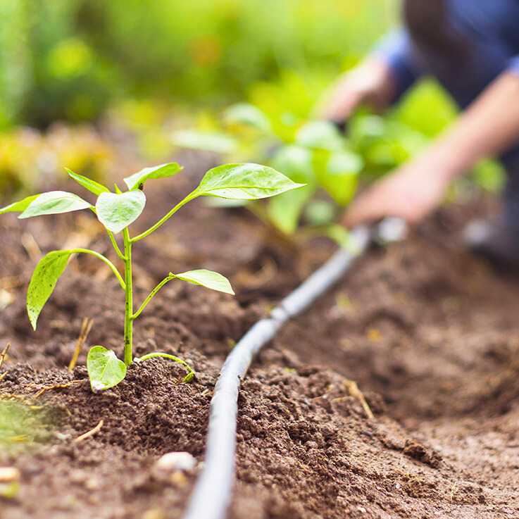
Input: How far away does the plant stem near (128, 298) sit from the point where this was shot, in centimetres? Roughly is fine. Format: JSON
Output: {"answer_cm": 48}
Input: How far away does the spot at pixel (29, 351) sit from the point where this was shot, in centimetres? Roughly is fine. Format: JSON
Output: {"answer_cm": 56}
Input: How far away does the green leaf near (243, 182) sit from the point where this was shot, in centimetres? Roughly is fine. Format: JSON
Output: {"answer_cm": 47}
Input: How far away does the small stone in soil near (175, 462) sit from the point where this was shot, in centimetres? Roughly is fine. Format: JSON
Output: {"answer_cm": 42}
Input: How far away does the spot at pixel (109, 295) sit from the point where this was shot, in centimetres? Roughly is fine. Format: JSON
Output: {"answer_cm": 62}
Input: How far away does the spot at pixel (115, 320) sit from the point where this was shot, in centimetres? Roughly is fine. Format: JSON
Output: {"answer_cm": 58}
